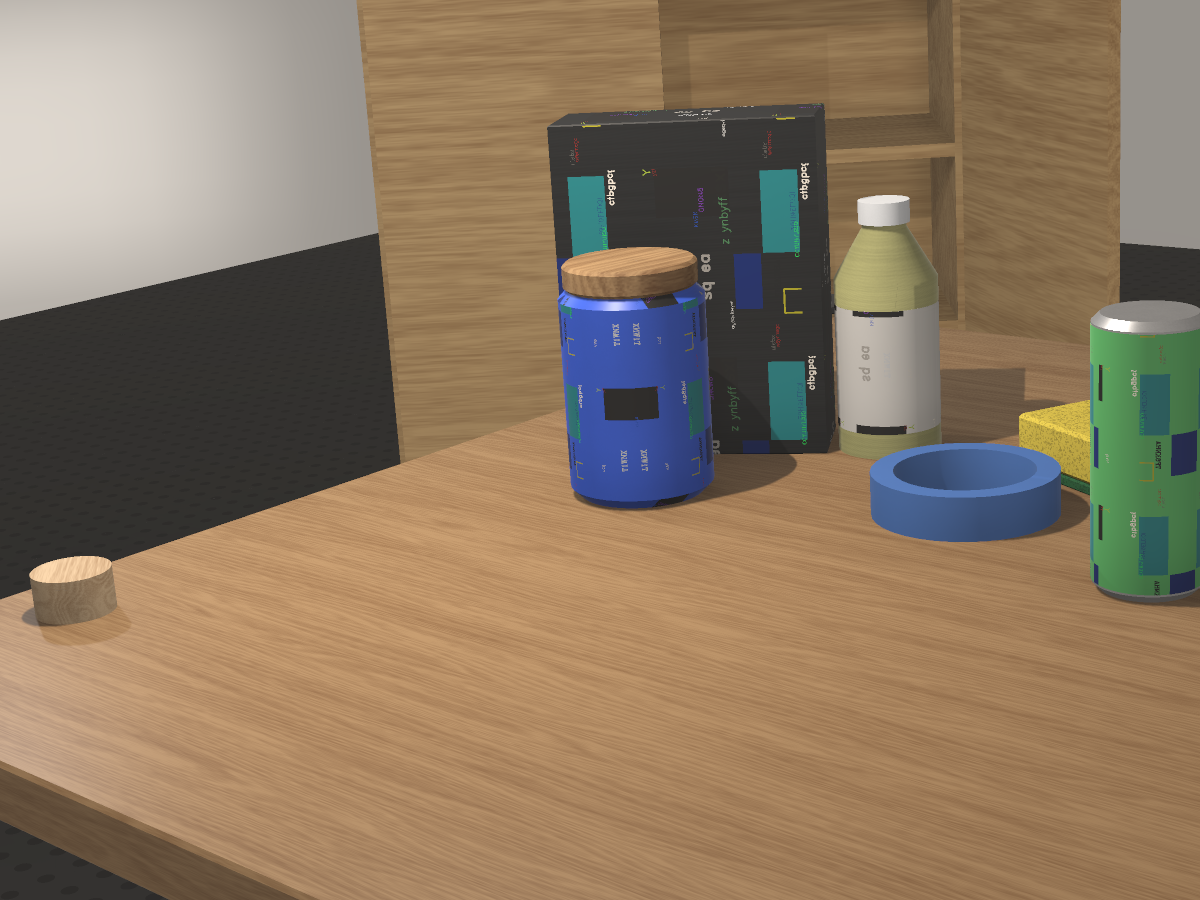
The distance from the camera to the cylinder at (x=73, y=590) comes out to 103.1 cm.
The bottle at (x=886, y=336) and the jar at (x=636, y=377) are 16.1 cm apart.
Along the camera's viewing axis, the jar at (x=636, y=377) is 113.1 cm out.
